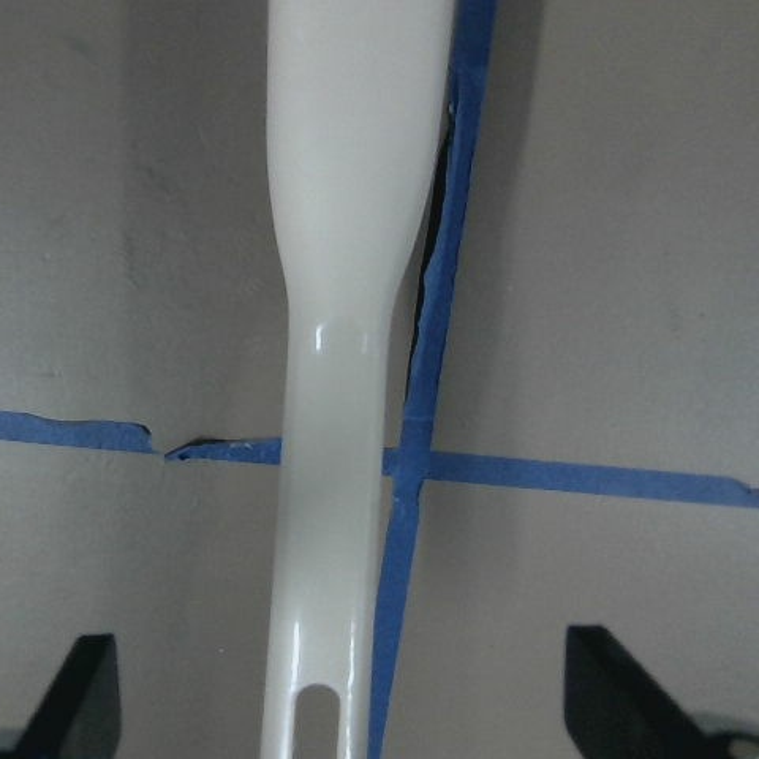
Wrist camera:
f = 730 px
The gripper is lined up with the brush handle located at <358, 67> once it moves 0.2 inches to the right and 4.9 inches up.
